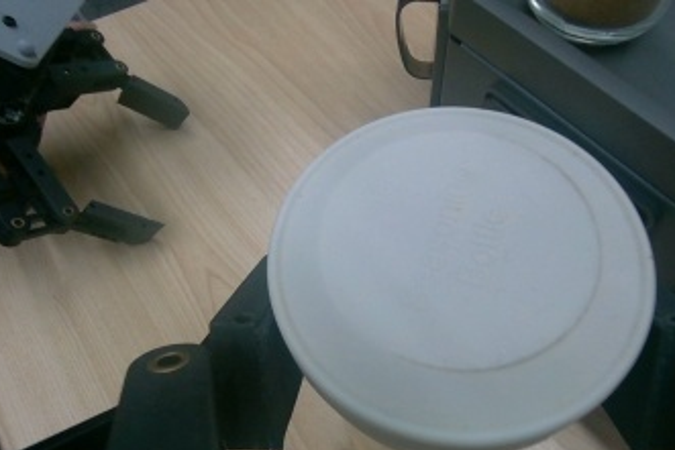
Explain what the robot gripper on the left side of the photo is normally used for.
It is normally used for grasping and holding objects.

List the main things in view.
Round white lid, black gripper jaws, another robot gripper, grey box-like object with a handle, part of a glass container, table.

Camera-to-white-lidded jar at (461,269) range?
0.072 m, roughly.

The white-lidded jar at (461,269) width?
Just about 0.063 m.

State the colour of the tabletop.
The tabletop is a light wood-like brown.

